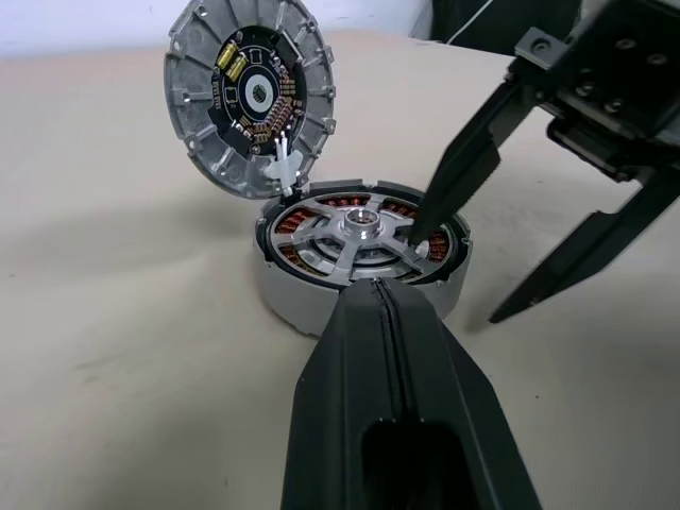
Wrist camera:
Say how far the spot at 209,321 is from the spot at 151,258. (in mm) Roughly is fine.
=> The actual distance between the spot at 209,321 and the spot at 151,258 is close to 55 millimeters.
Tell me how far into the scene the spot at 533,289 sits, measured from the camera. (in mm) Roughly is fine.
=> The range from the camera to the spot at 533,289 is 151 millimeters.
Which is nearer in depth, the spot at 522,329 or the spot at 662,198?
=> Between the spot at 662,198 and the spot at 522,329, the nearer to the camera turns out to be the spot at 662,198.
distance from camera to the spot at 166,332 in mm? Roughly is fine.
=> The camera is separated from the spot at 166,332 by 163 millimeters.
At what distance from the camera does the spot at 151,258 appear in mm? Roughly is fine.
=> The camera depth at the spot at 151,258 is 201 millimeters.
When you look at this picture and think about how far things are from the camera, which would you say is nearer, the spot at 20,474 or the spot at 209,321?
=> In the depth comparison of the spot at 20,474 and the spot at 209,321, the closer one is the spot at 20,474.
